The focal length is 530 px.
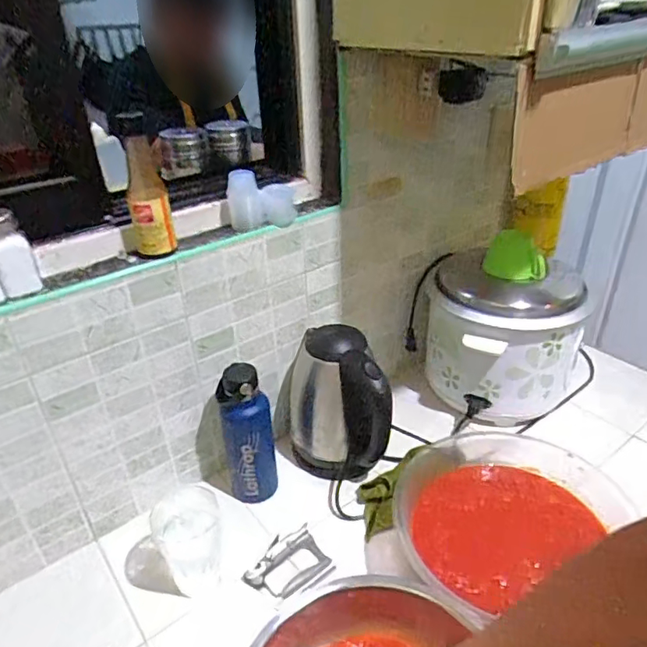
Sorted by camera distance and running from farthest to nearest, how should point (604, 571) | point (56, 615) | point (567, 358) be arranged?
1. point (567, 358)
2. point (56, 615)
3. point (604, 571)

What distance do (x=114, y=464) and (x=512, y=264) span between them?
715 mm

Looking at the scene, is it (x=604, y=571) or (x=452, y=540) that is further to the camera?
(x=452, y=540)

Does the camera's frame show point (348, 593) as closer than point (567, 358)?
Yes

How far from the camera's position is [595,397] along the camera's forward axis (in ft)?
3.72

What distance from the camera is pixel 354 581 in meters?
0.60

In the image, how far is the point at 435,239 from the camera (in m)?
1.04

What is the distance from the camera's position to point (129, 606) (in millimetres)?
687

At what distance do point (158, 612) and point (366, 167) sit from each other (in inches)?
27.10

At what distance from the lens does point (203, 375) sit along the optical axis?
0.78 metres

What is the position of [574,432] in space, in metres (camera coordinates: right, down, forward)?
(0.548, 0.237, 1.155)

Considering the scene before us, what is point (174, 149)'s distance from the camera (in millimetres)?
772

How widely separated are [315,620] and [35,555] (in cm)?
40.5

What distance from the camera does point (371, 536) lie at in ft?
2.49

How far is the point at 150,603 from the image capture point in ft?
2.26

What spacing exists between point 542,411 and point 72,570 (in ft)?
2.56

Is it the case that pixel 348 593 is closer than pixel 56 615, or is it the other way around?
pixel 348 593

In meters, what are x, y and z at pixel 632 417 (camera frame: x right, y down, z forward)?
(0.661, 0.201, 1.134)

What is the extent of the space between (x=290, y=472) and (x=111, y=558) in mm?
284

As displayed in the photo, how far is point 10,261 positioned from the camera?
0.57 meters

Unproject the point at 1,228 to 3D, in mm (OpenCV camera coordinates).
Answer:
(-339, -101, 558)

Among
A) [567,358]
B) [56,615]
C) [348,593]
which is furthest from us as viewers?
[567,358]

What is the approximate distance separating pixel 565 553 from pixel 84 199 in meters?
0.74
